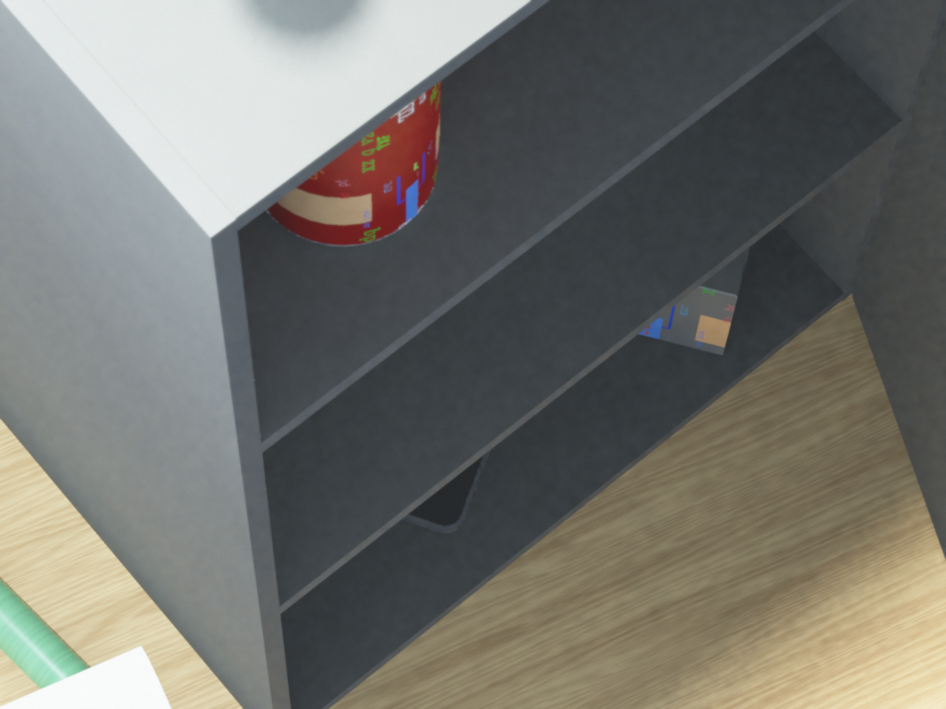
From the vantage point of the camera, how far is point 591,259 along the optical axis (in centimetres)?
144.5

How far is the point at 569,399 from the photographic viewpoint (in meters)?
1.64

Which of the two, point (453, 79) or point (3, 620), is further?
point (3, 620)

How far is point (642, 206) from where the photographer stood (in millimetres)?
1456

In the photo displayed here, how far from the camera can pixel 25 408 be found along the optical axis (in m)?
1.54

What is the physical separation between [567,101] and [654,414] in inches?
16.32

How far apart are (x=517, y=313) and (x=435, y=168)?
227 millimetres

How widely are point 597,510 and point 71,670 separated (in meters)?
0.28

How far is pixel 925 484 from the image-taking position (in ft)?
5.32

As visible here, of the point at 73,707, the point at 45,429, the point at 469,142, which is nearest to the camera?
the point at 73,707

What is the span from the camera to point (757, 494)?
1.63 meters

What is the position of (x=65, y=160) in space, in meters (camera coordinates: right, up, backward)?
(-0.142, 0.068, -1.104)

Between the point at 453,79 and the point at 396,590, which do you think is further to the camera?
the point at 396,590

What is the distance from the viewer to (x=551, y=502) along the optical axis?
1617mm

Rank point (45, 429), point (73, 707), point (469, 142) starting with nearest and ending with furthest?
point (73, 707)
point (469, 142)
point (45, 429)

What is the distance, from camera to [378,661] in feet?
5.19

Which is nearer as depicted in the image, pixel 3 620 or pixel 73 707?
pixel 73 707

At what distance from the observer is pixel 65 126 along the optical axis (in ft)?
3.51

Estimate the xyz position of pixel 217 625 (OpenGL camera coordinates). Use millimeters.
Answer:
(-120, -127, -1481)

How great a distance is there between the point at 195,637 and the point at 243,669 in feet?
0.22

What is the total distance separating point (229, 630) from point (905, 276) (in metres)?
0.38

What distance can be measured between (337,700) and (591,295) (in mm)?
275

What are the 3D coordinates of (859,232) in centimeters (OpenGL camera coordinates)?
(19.6, 6.2, -159.9)
